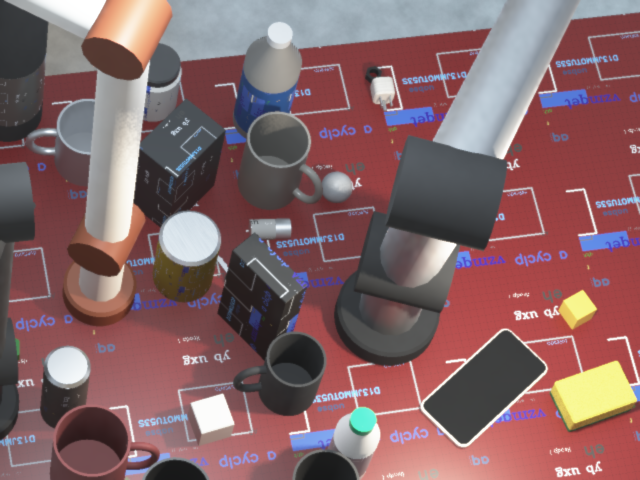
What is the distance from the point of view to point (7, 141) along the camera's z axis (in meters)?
2.950

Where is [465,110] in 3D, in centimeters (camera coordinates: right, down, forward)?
(15.3, -13.6, 248.5)

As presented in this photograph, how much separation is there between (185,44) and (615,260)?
119.4 cm

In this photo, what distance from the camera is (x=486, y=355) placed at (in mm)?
2901

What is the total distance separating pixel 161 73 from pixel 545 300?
55.6 centimetres

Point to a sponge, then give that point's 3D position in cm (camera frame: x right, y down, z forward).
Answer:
[593, 396], at (33.2, 19.0, 286.9)

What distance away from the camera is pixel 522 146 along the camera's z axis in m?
3.052

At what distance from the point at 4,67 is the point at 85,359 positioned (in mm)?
370

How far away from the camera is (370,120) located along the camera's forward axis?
9.967ft

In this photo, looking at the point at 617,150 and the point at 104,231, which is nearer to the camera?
the point at 104,231

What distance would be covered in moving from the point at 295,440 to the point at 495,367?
26.8 centimetres

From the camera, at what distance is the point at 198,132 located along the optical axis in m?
2.828

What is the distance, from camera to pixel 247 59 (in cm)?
287.7

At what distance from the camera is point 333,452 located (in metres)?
2.720

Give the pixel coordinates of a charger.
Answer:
(382,91)

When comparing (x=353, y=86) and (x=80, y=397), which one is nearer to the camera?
(x=80, y=397)

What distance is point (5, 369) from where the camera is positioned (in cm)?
261.7

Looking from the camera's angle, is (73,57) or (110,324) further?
(73,57)

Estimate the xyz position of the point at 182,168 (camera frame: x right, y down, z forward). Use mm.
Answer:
(-163, -85, 2803)
